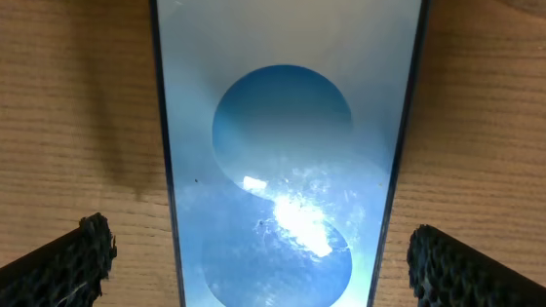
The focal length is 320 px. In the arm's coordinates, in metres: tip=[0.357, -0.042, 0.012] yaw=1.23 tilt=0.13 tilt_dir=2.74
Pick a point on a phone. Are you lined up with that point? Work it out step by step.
Phone: at (289, 35)
Going straight down, the gripper lands at: (256, 216)
Offset right in the image ≈ 0.008 m
Offset up in the image ≈ 0.059 m
Image right, in the arm's axes = (cos(yaw), sin(yaw)) = (cos(1.23), sin(1.23)) = (0.334, 0.942)
Image up, in the arm's axes = (-sin(yaw), cos(yaw)) = (-0.942, 0.334)
Move = offset right * image right + offset up * image up = 0.008 * (0.334, 0.942) + 0.059 * (-0.942, 0.334) = (-0.053, 0.027) m
New position = tip + move = (0.357, -0.042) + (-0.053, 0.027) = (0.304, -0.015) m
Length of the move = sqrt((-0.053)^2 + 0.027^2) = 0.059 m
Lined up (within 0.02 m)? 0.059 >= 0.02, so no
